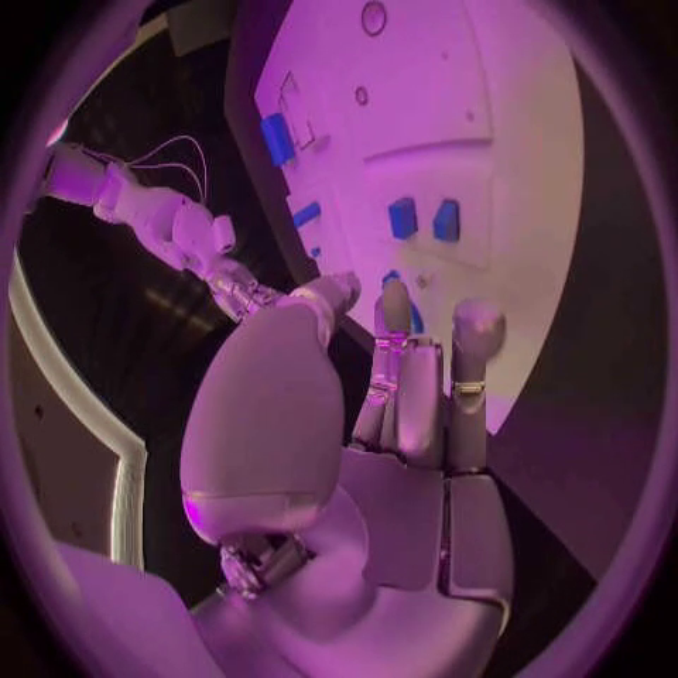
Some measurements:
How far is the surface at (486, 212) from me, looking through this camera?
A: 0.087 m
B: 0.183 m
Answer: A: 0.087 m
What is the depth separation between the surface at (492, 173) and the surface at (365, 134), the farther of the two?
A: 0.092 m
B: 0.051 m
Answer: B: 0.051 m
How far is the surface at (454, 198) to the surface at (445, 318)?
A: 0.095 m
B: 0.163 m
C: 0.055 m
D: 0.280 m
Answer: A: 0.095 m
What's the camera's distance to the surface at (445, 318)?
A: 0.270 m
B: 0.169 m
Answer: B: 0.169 m
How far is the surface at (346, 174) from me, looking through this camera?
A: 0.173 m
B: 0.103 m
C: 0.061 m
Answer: A: 0.173 m
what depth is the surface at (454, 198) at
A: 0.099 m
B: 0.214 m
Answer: A: 0.099 m
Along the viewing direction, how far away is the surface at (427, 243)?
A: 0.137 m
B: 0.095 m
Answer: A: 0.137 m
